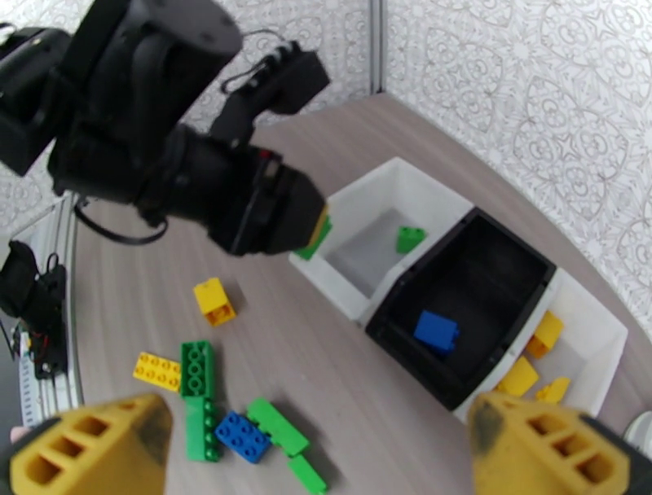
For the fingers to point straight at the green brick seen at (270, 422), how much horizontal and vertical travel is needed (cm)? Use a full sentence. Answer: To face the green brick seen at (270, 422) head-on, the hand should translate 4.9 cm to the left and 17.5 cm down.
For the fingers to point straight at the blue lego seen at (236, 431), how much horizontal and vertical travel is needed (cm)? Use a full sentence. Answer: To face the blue lego seen at (236, 431) head-on, the hand should translate 8.3 cm to the left and 19.1 cm down.
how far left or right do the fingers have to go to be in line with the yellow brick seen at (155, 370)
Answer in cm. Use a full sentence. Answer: The lateral move that lines the hand up with the yellow brick seen at (155, 370) is 18.9 cm to the left.
